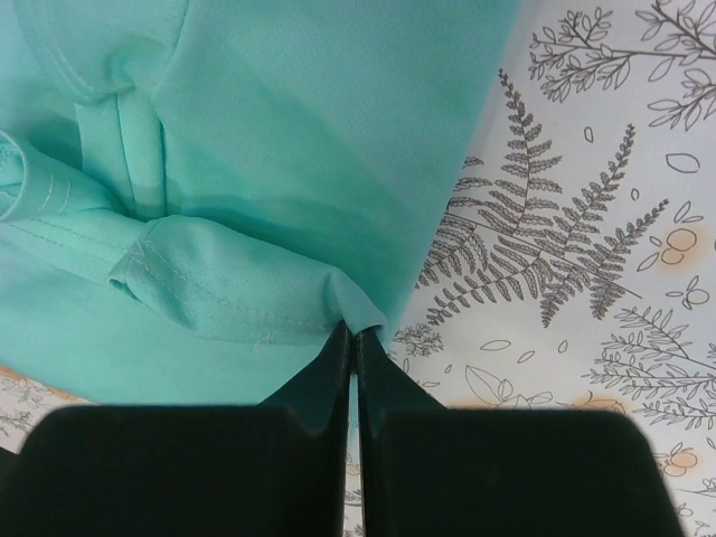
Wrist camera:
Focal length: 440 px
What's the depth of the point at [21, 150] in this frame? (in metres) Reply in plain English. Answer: That's 0.154 meters.
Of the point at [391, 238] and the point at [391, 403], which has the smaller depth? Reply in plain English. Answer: That's the point at [391, 403].
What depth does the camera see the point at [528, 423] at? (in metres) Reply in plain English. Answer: About 0.033 meters.
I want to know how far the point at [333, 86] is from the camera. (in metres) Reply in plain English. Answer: About 0.139 meters from the camera.
